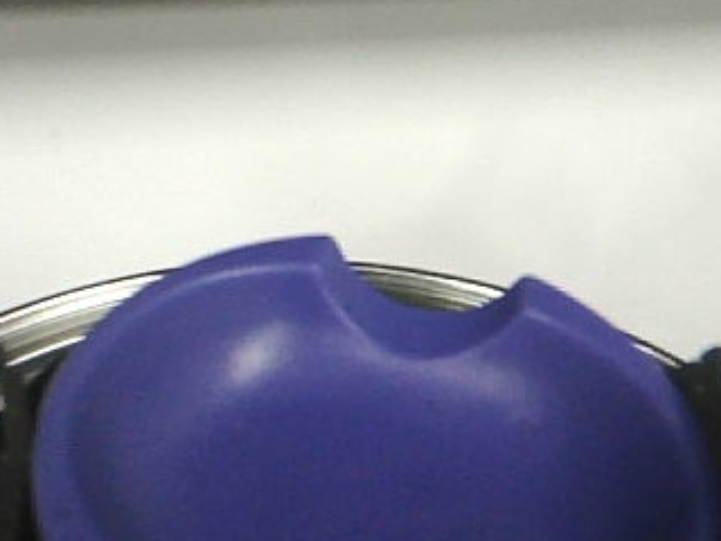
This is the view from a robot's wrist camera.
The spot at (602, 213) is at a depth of 511 millimetres.
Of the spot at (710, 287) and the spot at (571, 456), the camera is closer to the spot at (571, 456).
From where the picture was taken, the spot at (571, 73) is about 477 millimetres away.
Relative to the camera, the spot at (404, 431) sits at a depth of 112 millimetres.
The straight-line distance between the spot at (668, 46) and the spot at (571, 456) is 411 millimetres.
